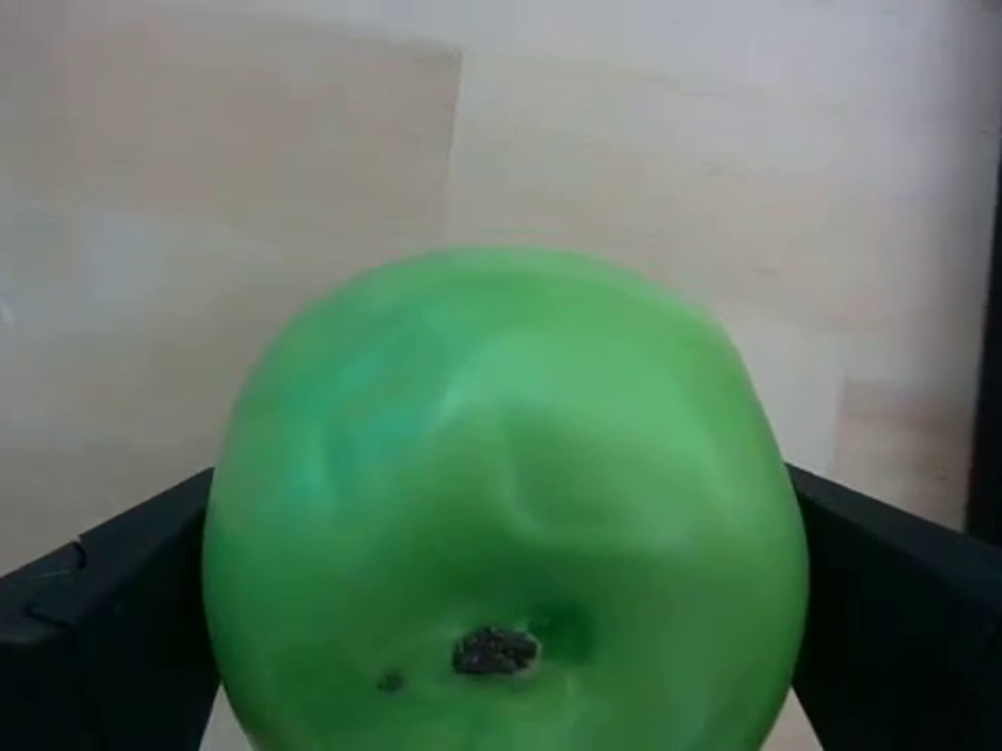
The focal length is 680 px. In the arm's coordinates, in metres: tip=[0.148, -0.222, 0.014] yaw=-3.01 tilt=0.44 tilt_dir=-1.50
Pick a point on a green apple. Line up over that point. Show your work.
Green apple: pixel (504, 555)
Spot straight below the gripper: (508, 485)
Offset right in the picture ≈ -0.005 m
Offset up in the picture ≈ -0.002 m
Picture right, in the arm's axes = (cos(yaw), sin(yaw)) = (cos(-3.01), sin(-3.01)) = (-0.991, -0.131)
Picture up, in the arm's axes = (-sin(yaw), cos(yaw)) = (0.131, -0.991)
Move = offset right × picture right + offset up × picture up = -0.005 × (-0.991, -0.131) + (-0.002) × (0.131, -0.991) = (0.005, 0.003) m
New position = tip + move = (0.148, -0.222) + (0.005, 0.003) = (0.153, -0.219) m
Distance to move = √(0.005² + 0.003²) = 0.006 m
Lined up before the move (within 0.02 m)? 0.006 < 0.02, so yes
